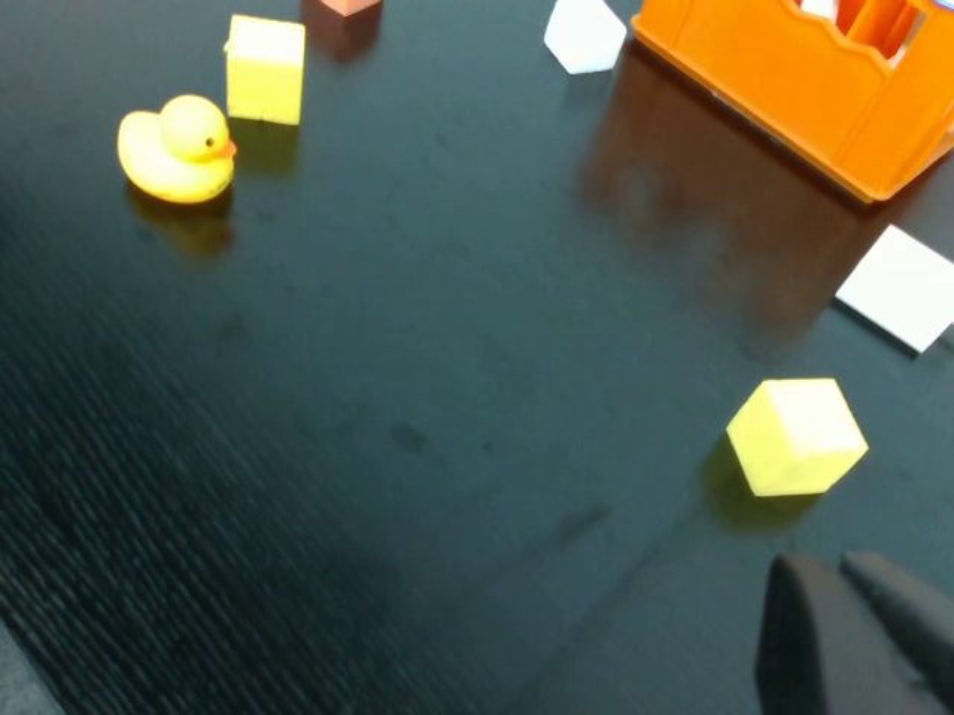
1.1 inches of clearance, enough for the yellow rubber duck? (Y/N)
N
In the real world, how wide is the yellow cube?
Close to 2.0 inches.
Depth estimate for the yellow cube, please.
Depth: 14.3 inches.
